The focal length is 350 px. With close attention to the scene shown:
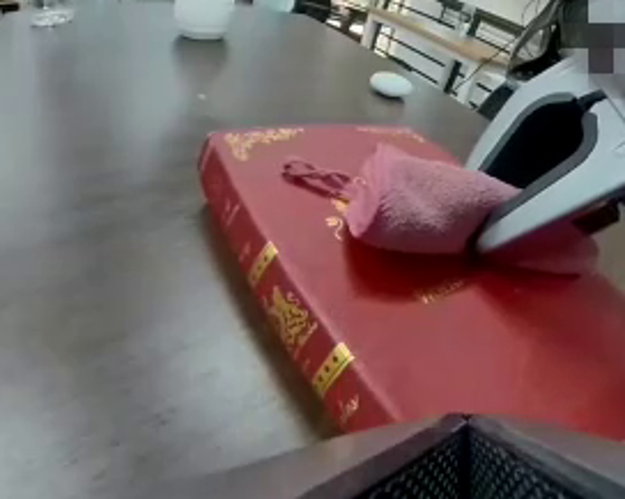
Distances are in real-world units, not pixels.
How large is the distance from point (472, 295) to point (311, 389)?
87mm

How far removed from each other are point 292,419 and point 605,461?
12.2 cm

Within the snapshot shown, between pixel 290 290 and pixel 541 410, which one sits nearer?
pixel 541 410

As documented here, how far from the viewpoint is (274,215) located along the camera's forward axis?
0.18 meters

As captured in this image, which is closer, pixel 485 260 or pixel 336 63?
pixel 485 260

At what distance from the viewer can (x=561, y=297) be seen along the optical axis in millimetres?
150

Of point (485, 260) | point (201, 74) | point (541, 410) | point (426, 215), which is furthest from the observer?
point (201, 74)

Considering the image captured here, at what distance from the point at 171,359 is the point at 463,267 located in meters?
0.15

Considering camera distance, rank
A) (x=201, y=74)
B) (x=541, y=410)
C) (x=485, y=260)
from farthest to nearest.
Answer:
(x=201, y=74), (x=485, y=260), (x=541, y=410)

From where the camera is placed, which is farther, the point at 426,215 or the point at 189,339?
the point at 189,339

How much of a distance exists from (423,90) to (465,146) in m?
0.23

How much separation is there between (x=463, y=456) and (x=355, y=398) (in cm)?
4.1

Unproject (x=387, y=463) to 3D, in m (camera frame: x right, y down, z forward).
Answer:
(0.014, 0.053, 0.078)

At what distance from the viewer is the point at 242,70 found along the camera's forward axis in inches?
19.04

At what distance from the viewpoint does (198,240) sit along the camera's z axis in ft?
0.74

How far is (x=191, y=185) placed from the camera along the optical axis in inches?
10.57

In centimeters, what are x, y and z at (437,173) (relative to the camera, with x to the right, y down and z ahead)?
(5.7, -3.7, 15.5)

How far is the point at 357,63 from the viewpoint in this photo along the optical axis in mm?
635

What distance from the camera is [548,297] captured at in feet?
0.49

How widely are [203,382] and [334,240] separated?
3.44 inches

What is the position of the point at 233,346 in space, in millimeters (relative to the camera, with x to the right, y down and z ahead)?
(-39, 45, 174)

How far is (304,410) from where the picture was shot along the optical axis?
0.15 meters

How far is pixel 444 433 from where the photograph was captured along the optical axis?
0.09 m
